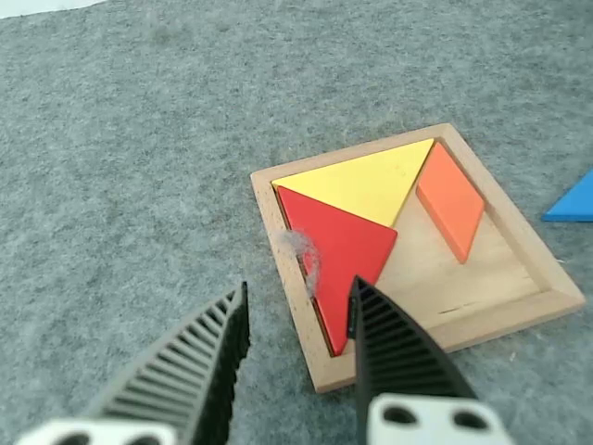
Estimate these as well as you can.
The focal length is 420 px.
the depth at the spot at pixel (502,65) in m?
0.283 m
Distance from the spot at pixel (397,423) to the spot at pixel (305,173) in m?
0.167 m
what depth is the spot at pixel (101,252) at
I need it in m.
0.224 m
How far is the spot at pixel (107,109) from me, looking through this camera in m?
0.291 m
What's the depth of the spot at pixel (397,423) in this frame in m?
0.077 m
Which one is closer to the lens, the spot at pixel (305,173) or the spot at pixel (203,72), in this image?
the spot at pixel (305,173)
How far from the spot at pixel (203,72) is the spot at pixel (107,109) in m?
0.072 m
Could you estimate how far the spot at pixel (490,345) is from the camera in m?
0.181 m
